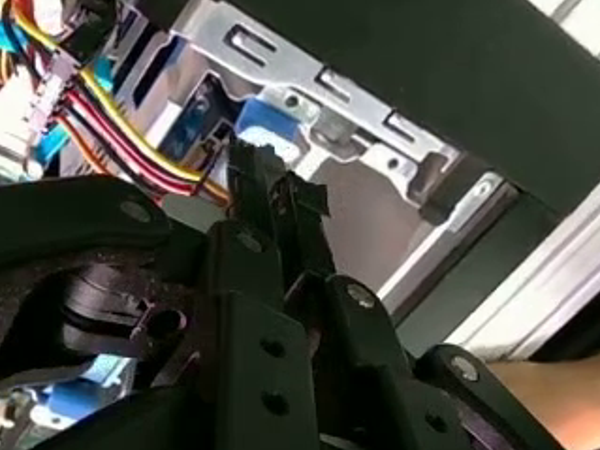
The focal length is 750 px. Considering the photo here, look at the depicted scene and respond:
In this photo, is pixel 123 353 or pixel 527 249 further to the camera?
pixel 527 249

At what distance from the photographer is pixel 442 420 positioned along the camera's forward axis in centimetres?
9.5

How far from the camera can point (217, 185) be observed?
0.542 feet

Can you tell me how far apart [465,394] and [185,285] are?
0.151 ft

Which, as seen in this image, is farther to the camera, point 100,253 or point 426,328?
point 426,328

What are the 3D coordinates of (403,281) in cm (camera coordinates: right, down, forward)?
(3.0, 1.7, 22.0)

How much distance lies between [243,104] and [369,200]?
0.09 metres

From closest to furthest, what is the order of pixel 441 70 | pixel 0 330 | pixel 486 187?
pixel 0 330 → pixel 441 70 → pixel 486 187

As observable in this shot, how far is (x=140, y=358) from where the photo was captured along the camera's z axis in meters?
0.11

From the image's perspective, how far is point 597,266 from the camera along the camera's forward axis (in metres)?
0.49

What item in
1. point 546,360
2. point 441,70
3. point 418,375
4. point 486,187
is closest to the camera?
point 418,375

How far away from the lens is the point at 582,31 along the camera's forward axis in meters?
0.39

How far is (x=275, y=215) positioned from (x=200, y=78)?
61mm

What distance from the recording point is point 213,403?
82 millimetres

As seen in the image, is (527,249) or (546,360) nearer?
(527,249)

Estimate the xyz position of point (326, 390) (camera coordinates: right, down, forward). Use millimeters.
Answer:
(4, 25, 114)

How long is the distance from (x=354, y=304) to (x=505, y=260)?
101 millimetres

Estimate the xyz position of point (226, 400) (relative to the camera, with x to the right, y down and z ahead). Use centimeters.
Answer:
(-0.8, 1.9, 7.9)

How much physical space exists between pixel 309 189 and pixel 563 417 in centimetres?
38.8

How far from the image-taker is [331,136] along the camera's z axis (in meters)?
0.20

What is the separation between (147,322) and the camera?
11.1 cm

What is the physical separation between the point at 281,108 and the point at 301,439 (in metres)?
0.12

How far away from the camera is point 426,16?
169 mm
